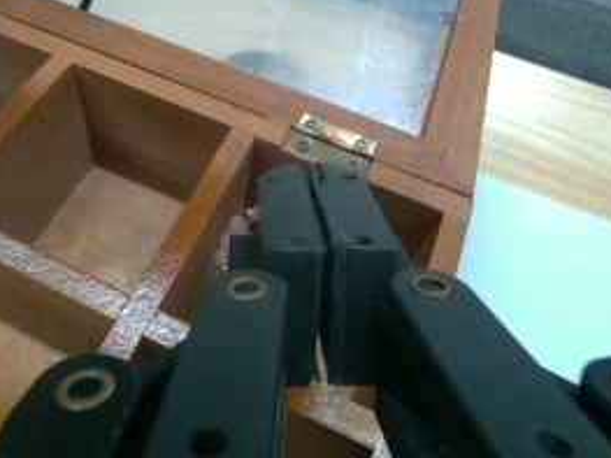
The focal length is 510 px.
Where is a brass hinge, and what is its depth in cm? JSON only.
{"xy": [319, 140], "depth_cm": 14.8}
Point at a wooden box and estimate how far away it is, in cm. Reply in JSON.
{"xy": [22, 152], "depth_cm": 15.2}
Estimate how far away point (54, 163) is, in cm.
16.9
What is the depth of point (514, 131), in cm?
24.0
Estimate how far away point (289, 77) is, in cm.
23.4
